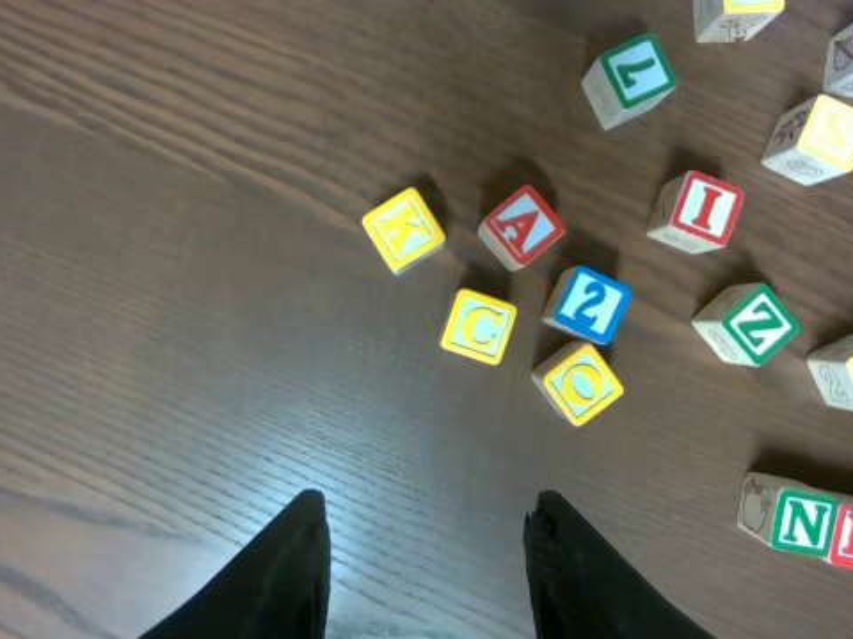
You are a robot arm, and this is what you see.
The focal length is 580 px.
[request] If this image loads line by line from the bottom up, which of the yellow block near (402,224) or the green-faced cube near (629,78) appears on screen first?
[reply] The yellow block
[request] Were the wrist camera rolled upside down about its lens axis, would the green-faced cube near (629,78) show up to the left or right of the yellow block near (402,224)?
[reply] Left
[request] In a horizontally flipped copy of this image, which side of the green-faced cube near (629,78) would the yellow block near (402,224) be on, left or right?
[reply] Right
